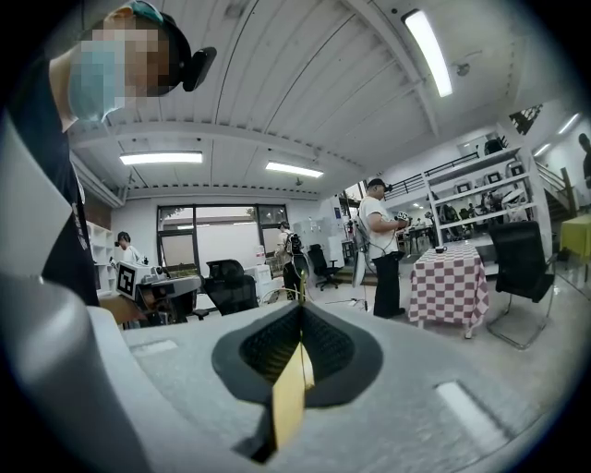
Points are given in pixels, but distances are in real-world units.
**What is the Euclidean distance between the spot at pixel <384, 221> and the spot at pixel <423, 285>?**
0.7 meters

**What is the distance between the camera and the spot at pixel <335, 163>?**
2.8 meters

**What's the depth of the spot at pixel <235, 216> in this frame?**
3.9 meters

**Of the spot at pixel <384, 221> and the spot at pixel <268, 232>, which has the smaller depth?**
the spot at pixel <384, 221>

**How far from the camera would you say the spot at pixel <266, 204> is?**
4.4 meters

